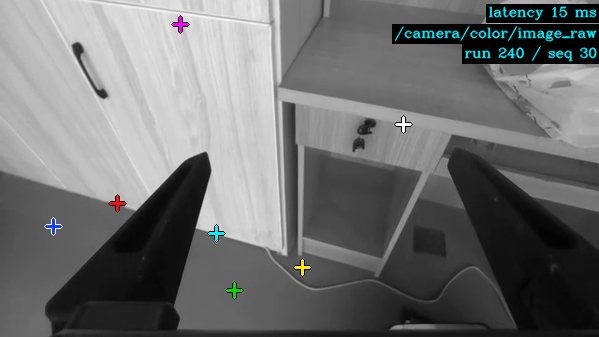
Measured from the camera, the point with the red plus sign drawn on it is 1199 mm away.
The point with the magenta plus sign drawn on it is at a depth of 510 mm.
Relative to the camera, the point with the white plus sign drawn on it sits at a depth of 541 mm.
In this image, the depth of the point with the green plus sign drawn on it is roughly 999 mm.
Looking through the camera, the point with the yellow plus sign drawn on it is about 1045 mm away.
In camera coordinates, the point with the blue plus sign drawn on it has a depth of 1153 mm.
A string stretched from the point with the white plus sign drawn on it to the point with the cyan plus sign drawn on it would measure 750 mm.
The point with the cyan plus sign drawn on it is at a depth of 1048 mm.
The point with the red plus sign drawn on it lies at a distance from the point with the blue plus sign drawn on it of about 236 mm.
